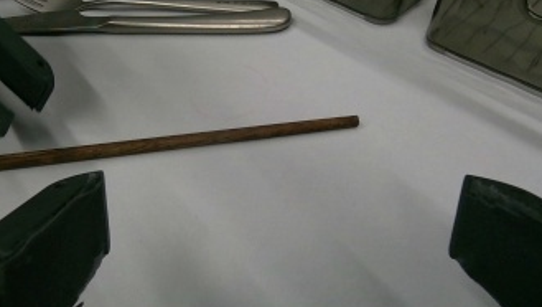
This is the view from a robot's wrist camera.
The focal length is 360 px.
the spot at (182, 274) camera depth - 12.3cm
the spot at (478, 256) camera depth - 8.0cm
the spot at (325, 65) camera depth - 18.5cm
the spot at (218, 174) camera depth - 14.8cm
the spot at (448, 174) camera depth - 14.4cm
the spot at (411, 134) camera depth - 15.7cm
